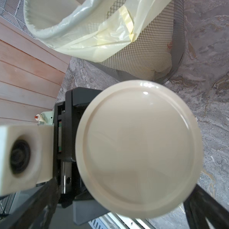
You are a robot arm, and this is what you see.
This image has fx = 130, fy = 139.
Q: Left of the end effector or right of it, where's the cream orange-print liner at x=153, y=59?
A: Right for the cream orange-print liner at x=153, y=59.
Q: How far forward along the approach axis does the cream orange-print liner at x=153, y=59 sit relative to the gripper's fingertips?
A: 23.8 cm in the pointing direction.
